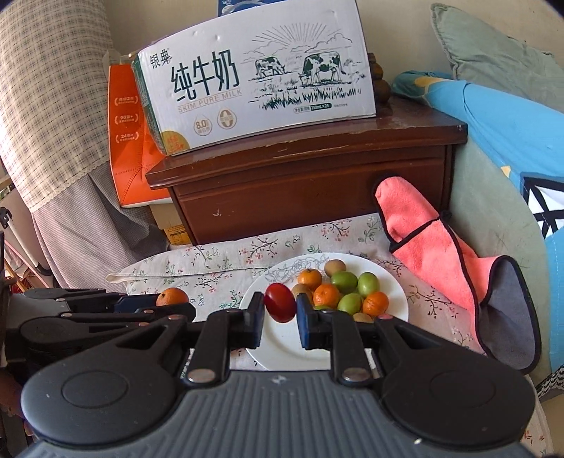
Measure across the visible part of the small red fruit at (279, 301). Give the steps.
Physical size: about 2.2 cm
Endpoints: (272, 283), (288, 321)
Size in pixels = sqrt((288 - 272)^2 + (321 - 283)^2) = 41 px
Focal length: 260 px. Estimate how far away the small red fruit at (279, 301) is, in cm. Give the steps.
Distance from the camera = focal length * physical size / size in pixels = 260 * 2.2 / 41 = 14.0 cm
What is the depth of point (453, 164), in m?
0.343
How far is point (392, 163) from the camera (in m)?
0.343
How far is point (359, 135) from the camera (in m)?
0.307
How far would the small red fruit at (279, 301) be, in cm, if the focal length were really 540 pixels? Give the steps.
Distance from the camera = focal length * physical size / size in pixels = 540 * 2.2 / 41 = 29.0 cm
